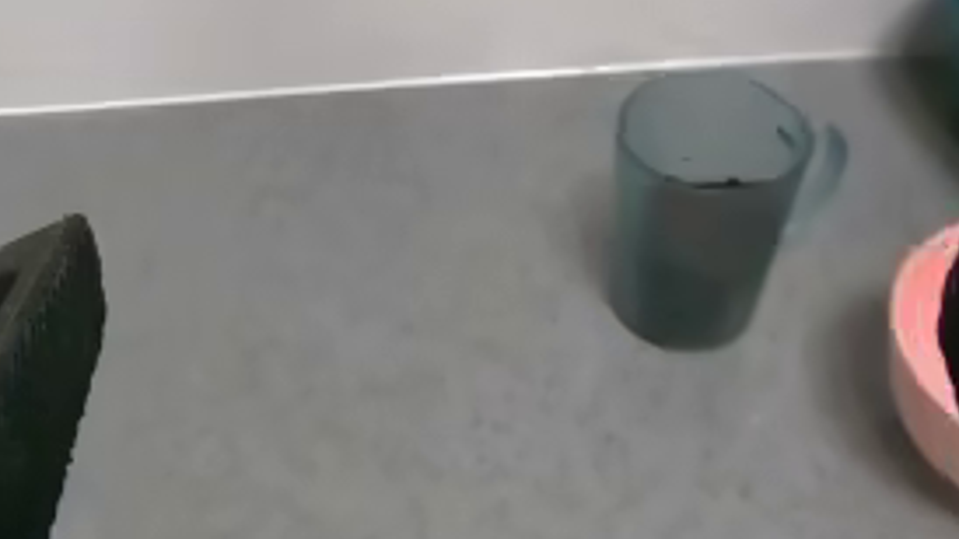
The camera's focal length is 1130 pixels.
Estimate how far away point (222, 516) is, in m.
0.49
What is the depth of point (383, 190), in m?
0.64
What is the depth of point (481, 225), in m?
0.61
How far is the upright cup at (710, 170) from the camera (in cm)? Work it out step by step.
True size ≈ 12.7 cm
Edges: (624, 320), (762, 81)
Size in the image = √((762 - 624)² + (320 - 81)²) = 276 px
Depth = focal length · true size / size in the image = 1130 · 12.7 / 276 = 52.0 cm
